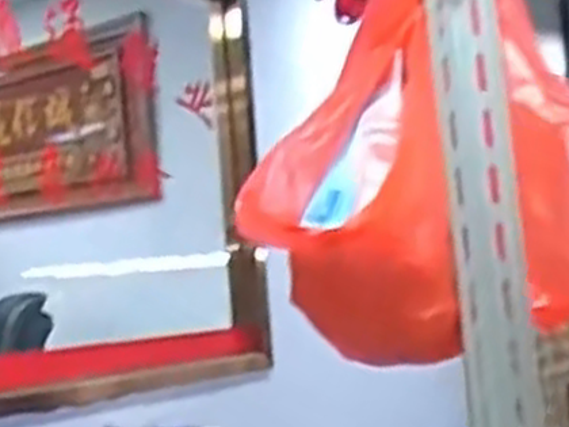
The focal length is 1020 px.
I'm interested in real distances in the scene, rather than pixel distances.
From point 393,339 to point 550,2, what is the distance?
1.143 feet

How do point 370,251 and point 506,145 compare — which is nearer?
point 370,251

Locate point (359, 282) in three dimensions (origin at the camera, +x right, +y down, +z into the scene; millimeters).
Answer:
(45, 42, 635)

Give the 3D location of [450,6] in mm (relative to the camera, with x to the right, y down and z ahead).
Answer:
(108, -136, 694)

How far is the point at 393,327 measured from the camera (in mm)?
654

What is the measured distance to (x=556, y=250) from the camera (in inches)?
27.07

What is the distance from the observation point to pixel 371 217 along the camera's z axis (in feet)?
2.006

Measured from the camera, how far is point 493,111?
689mm

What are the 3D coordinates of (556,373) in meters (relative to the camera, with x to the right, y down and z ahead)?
(0.173, 0.103, 0.685)

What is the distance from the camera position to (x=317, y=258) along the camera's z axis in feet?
2.045

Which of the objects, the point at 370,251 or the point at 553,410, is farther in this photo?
the point at 553,410

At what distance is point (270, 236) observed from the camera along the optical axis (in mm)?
612

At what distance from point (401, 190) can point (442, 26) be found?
0.455 ft

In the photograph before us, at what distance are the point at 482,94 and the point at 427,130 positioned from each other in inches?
3.03

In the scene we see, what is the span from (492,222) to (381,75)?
0.120 metres

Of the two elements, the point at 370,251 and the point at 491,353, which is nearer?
the point at 370,251

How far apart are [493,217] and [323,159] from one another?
118 millimetres

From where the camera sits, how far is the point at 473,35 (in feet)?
2.281

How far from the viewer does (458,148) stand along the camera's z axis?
0.686 m

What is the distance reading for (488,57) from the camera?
69.2 centimetres

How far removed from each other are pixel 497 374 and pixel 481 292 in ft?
0.182
